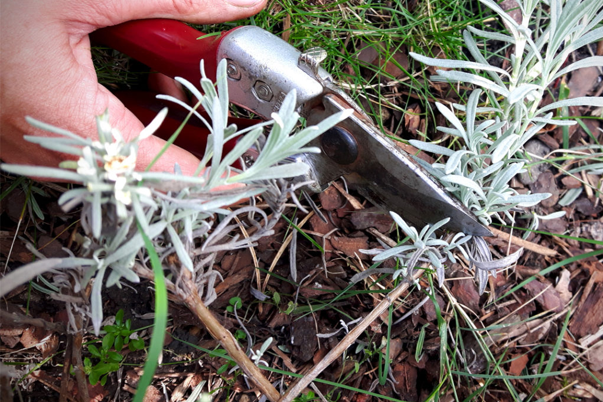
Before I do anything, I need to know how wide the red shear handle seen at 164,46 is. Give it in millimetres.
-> 22 mm
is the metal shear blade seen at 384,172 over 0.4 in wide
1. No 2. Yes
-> 2.
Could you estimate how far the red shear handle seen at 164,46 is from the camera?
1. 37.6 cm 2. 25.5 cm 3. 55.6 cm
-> 2.
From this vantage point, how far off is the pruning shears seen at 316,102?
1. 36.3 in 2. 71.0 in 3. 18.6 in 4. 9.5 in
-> 4.
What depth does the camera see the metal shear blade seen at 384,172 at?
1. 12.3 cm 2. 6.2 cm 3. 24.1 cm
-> 3.
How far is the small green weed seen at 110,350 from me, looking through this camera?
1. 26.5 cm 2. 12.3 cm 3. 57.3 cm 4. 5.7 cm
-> 1.
